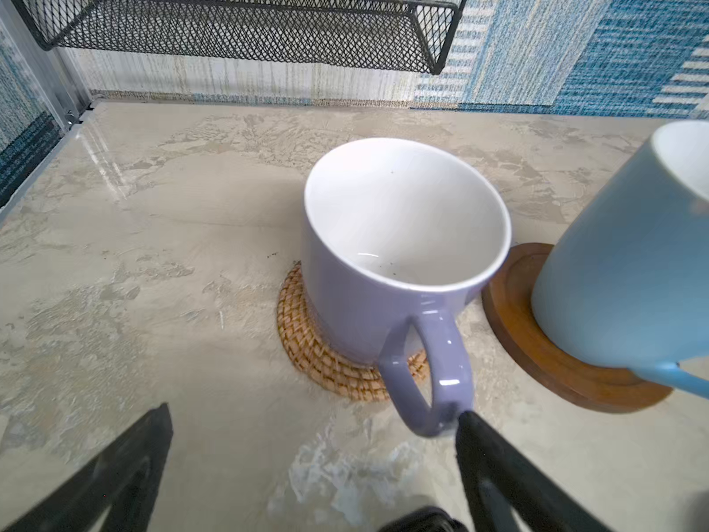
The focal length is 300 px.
Please tell me the depth of the round dark brown wooden coaster at pixel (548, 364) as seen from the camera.
Answer:
The distance from the camera to the round dark brown wooden coaster at pixel (548, 364) is 19.3 cm.
Compare the round tan rattan coaster at pixel (318, 364) with the glossy lilac ceramic mug at pixel (363, 295): which one is closer to the camera?
Answer:
Comparing the round tan rattan coaster at pixel (318, 364) with the glossy lilac ceramic mug at pixel (363, 295), the nearer to the camera is the glossy lilac ceramic mug.
Let me know whether the light blue ceramic mug at pixel (640, 285) is farther from the camera than 25 cm.
Answer:
No
How far away from the viewer does the point at (194, 127) sit?
Answer:
The estimated depth of the point at (194, 127) from the camera is 29.8 cm.
Is the distance from the camera to the point at (342, 172) greater than the distance to the point at (1, 21)?
Answer:
No
What's the z-distance of the point at (255, 378) from the camera?
Answer:
The scene depth at the point at (255, 378) is 16.6 cm.
Please give distance of the light blue ceramic mug at pixel (640, 285) from the round dark brown wooden coaster at pixel (548, 364).
Answer:
Straight-line distance, the light blue ceramic mug at pixel (640, 285) to the round dark brown wooden coaster at pixel (548, 364): 6.5 cm.
